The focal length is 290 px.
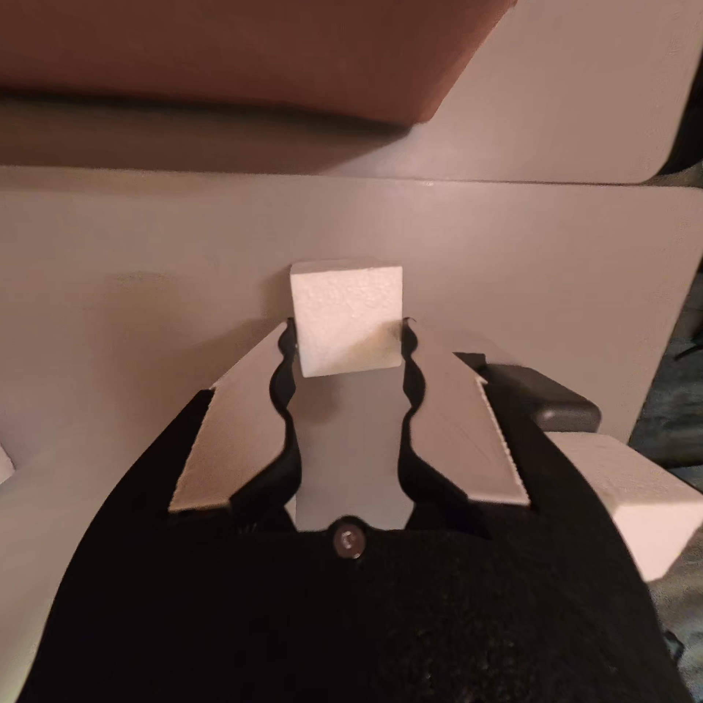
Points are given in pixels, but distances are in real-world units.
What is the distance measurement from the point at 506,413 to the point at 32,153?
10.25 inches

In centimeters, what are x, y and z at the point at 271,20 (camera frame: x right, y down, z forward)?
(-2.5, -10.1, 9.0)

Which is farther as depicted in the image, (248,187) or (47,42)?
(248,187)

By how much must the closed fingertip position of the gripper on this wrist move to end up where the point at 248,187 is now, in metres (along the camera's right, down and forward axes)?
(-0.054, -0.071, 0.001)

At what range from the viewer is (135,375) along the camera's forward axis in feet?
0.583

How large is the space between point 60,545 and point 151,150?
0.273 meters

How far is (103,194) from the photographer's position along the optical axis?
0.477 feet

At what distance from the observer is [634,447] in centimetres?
142.4

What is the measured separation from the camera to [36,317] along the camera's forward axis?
0.159 meters

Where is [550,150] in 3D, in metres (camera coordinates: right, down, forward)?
(0.139, -0.141, 0.206)

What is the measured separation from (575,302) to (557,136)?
0.116 meters

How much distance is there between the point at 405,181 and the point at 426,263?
0.047 m

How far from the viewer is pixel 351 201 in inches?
6.44

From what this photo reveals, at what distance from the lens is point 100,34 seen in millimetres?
98

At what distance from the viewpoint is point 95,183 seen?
0.470ft

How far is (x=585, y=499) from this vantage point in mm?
62

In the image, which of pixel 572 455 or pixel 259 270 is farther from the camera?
pixel 259 270

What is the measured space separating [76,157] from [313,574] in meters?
0.234

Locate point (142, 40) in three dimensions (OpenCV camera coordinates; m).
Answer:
(-0.071, -0.106, 0.101)

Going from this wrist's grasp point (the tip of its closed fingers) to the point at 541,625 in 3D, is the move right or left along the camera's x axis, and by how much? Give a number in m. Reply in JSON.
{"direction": "right", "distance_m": 0.028}

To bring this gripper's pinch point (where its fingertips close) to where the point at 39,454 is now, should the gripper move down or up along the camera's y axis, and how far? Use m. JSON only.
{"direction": "down", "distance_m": 0.079}

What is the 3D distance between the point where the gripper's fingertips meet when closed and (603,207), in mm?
180

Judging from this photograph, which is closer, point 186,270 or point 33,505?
point 186,270

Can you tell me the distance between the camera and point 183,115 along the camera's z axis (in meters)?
0.164

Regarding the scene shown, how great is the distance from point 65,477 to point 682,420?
7.075 feet

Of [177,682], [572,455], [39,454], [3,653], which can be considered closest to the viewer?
[177,682]

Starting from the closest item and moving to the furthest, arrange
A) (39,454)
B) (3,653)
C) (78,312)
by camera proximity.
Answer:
1. (78,312)
2. (39,454)
3. (3,653)
